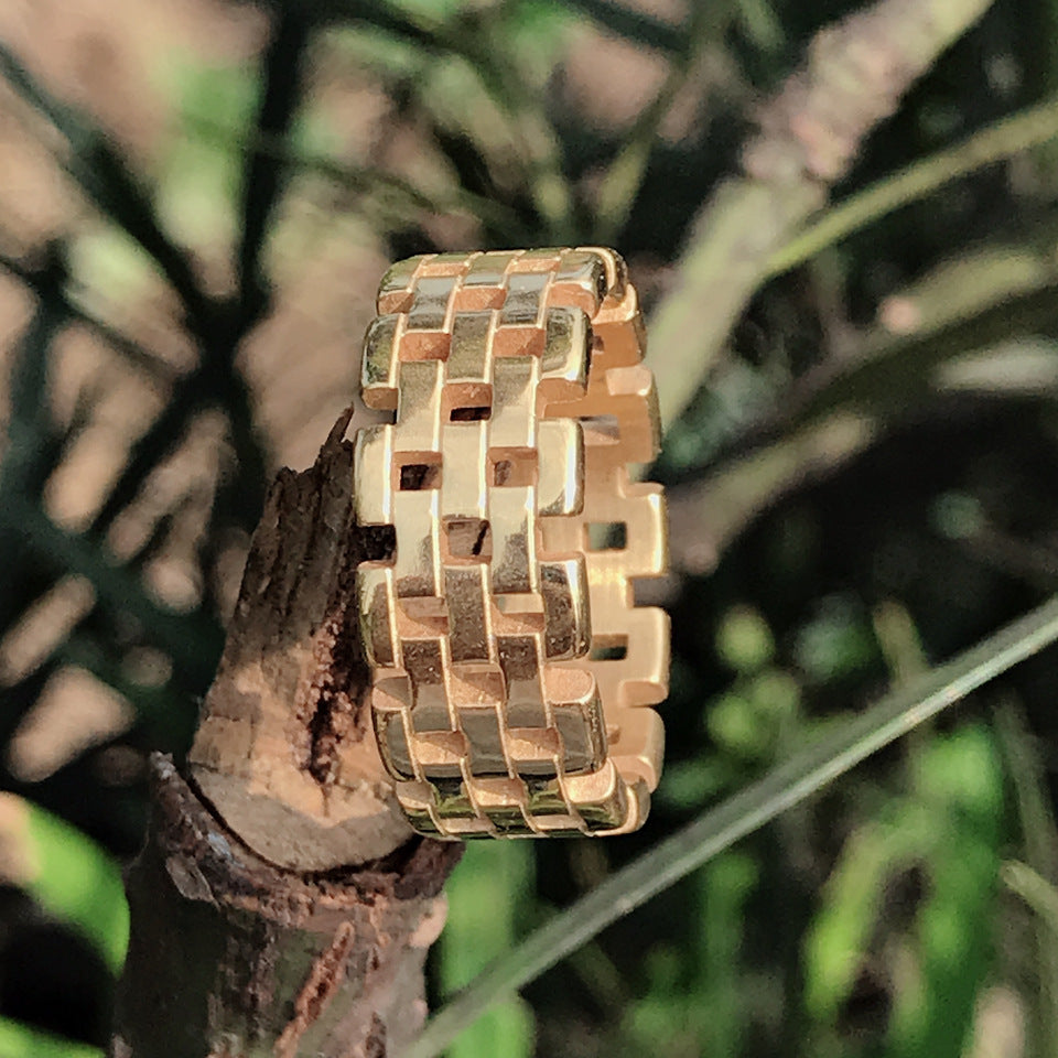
### Judging from the image, how far is pixel [515, 770] from the notched metal link at [514, 542], in centimeters? Format: JSON
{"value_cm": 1}

### Give me the range from the camera to the wooden branch at [301, 687]. Answer in centimeters. Format: JSON
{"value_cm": 6}

### please estimate depth for pixel [515, 770]
Answer in centimeters. Format: JSON
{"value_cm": 6}

### Is the notched metal link at [514, 542] less than 10 cm out from the lens? Format: JSON
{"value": true}

### How far away from the viewer does pixel [648, 681] sit, in centimeters? Format: JSON
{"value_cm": 8}

### Estimate how far pixel [648, 681] lies from pixel [346, 570] in the physical scene. Answer in centimeters. Format: JSON
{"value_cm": 2}

